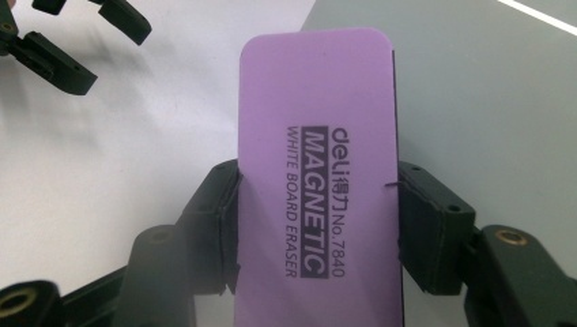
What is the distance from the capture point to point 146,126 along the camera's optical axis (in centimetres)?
23.6

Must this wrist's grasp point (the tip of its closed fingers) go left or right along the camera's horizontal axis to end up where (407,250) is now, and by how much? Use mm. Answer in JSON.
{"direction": "right", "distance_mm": 22}

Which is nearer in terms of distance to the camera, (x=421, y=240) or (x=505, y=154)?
(x=421, y=240)

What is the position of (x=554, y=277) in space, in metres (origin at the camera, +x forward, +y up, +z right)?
(0.052, -0.020, 0.047)

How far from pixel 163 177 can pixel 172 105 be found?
78mm

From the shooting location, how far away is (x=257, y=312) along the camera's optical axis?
0.08m

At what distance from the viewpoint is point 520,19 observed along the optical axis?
108mm

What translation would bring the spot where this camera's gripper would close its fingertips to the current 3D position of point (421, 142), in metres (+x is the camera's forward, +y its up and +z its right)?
(0.025, 0.016, 0.053)

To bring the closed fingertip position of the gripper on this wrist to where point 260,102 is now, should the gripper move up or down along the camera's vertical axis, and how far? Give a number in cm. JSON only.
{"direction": "up", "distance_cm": 2.4}

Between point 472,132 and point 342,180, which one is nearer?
point 342,180

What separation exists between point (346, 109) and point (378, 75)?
0.042 ft

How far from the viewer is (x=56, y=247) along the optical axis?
16.7 cm

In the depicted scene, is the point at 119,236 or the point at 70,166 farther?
the point at 70,166

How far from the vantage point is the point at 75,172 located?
0.20 meters

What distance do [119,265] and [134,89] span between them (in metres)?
0.16

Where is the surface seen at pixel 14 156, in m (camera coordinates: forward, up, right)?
(0.201, 0.005, -0.187)

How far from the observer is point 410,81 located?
0.461 ft

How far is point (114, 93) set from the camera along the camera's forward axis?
0.836ft

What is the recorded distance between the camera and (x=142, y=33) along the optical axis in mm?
262

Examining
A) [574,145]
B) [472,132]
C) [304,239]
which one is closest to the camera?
[304,239]

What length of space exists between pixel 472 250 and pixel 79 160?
0.24 m

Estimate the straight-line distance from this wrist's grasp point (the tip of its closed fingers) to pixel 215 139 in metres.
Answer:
0.14

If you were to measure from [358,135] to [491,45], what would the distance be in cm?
8.2

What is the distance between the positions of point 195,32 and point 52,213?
0.24 meters

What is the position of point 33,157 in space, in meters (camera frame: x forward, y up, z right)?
(0.202, 0.004, -0.176)

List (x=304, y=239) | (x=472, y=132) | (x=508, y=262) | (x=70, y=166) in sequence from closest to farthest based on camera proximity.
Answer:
(x=508, y=262) → (x=304, y=239) → (x=472, y=132) → (x=70, y=166)

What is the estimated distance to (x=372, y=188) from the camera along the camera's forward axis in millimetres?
77
